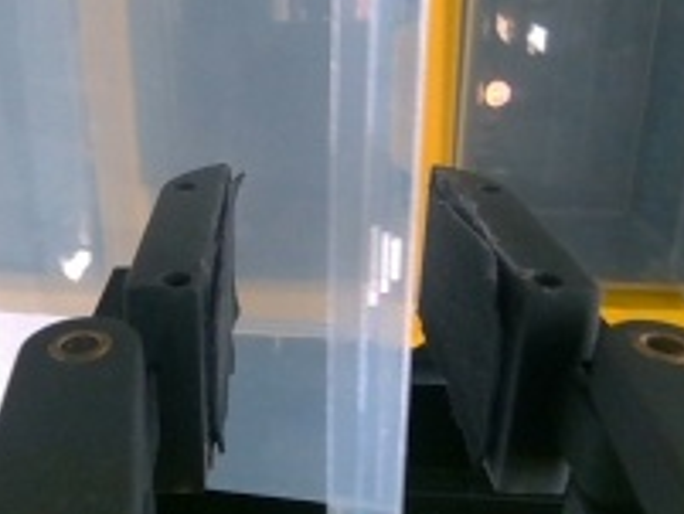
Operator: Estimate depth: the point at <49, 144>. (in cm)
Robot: 16.6 centimetres
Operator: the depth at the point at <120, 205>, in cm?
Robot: 17.9 centimetres
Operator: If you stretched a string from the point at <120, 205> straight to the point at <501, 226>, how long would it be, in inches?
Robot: 4.4 inches
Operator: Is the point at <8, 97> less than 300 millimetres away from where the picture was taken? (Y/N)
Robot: Y
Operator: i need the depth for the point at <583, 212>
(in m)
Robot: 0.232 metres
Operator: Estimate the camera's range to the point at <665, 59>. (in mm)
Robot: 215 millimetres
